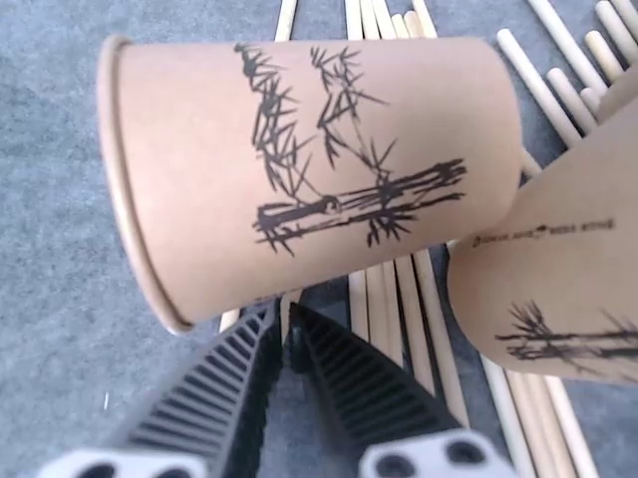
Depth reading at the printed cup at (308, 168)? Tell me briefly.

3.1 inches or so.

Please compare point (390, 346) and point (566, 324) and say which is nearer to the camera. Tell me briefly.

That's point (566, 324).

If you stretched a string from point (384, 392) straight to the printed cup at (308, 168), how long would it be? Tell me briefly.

It's about 1.9 inches.

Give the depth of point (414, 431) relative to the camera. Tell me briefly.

The camera is 3.1 inches from point (414, 431).

